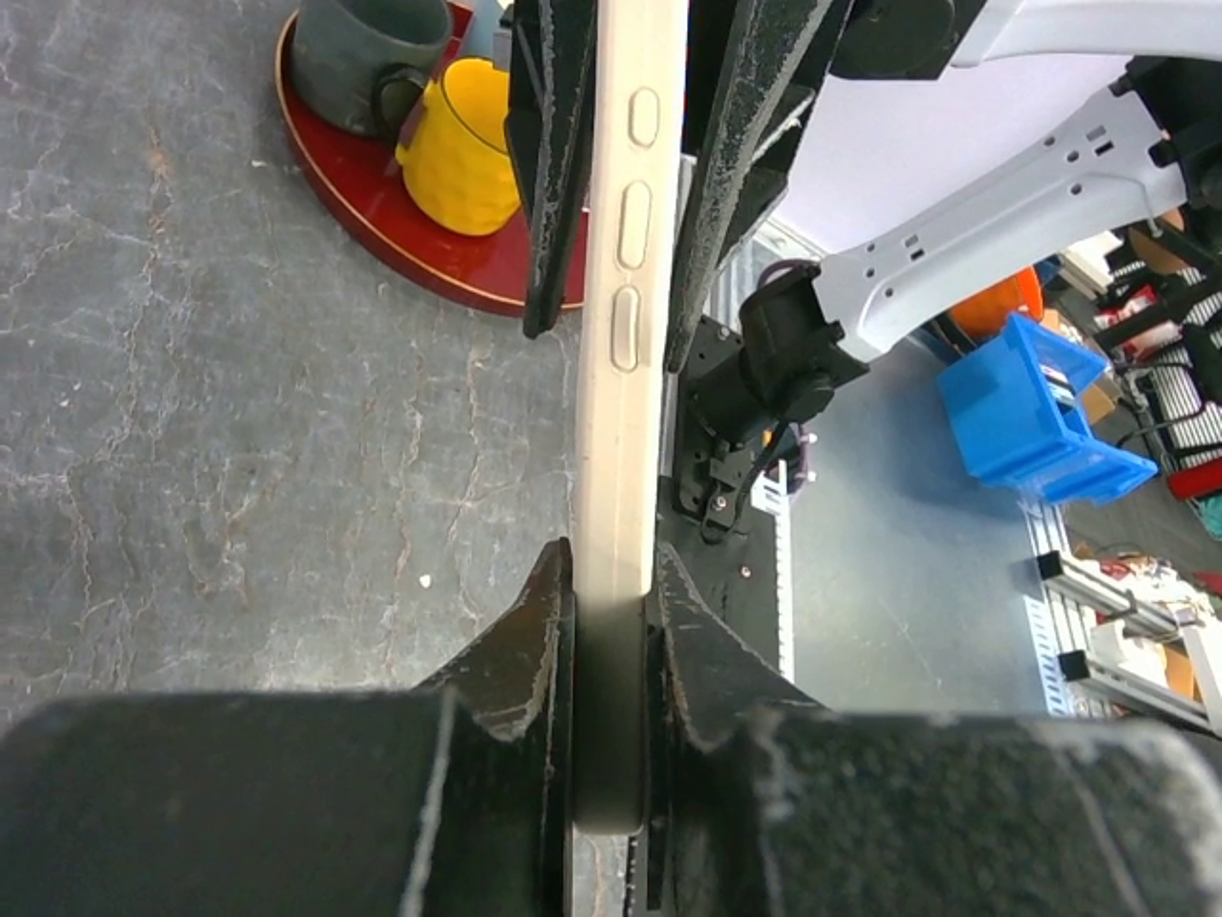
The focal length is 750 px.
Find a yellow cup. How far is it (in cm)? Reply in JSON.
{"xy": [455, 157], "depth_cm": 48.0}
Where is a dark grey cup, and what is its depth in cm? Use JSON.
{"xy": [367, 56], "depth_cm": 46.2}
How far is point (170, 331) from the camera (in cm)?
39.6
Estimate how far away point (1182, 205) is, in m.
0.39
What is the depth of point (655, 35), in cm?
10.2
